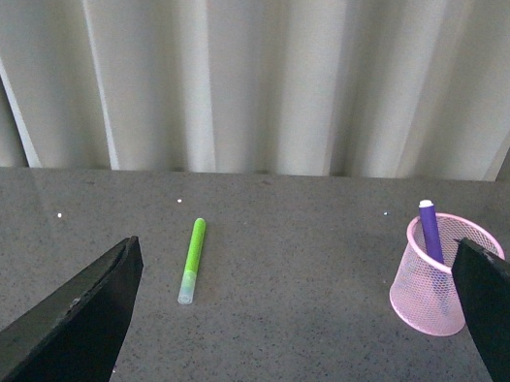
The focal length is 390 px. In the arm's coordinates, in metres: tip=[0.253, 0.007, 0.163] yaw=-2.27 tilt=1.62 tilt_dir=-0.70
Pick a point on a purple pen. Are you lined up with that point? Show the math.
Purple pen: pixel (430, 232)
Where the gripper would land if it went straight down: below the picture
Error right in the picture ~ 0.173 m
Error up in the picture ~ 0.241 m
Picture right, in the arm's axes = (cos(yaw), sin(yaw)) = (cos(-2.27), sin(-2.27)) = (-0.644, -0.765)
Picture up, in the arm's axes = (-sin(yaw), cos(yaw)) = (0.765, -0.644)
Move = error right * picture right + error up * picture up = 0.173 * (-0.644, -0.765) + 0.241 * (0.765, -0.644) = (0.073, -0.288) m
Goal = tip + move = (0.253, 0.007) + (0.073, -0.288) = (0.326, -0.281) m
Distance to move = sqrt(0.073**2 + (-0.288)**2) = 0.297 m
Lined up (within 0.02 m)? 0.297 >= 0.02, so no
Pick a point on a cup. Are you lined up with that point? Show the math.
Cup: pixel (442, 275)
Where the gripper would land if it went straight down: below the picture
Error right in the picture ~ 0.166 m
Error up in the picture ~ 0.189 m
Picture right, in the arm's axes = (cos(yaw), sin(yaw)) = (cos(-2.27), sin(-2.27)) = (-0.644, -0.765)
Picture up, in the arm's axes = (-sin(yaw), cos(yaw)) = (0.765, -0.644)
Move = error right * picture right + error up * picture up = 0.166 * (-0.644, -0.765) + 0.189 * (0.765, -0.644) = (0.038, -0.249) m
Goal = tip + move = (0.253, 0.007) + (0.038, -0.249) = (0.291, -0.242) m
Distance to move = sqrt(0.038**2 + (-0.249)**2) = 0.252 m
Lined up (within 0.02 m)? 0.252 >= 0.02, so no
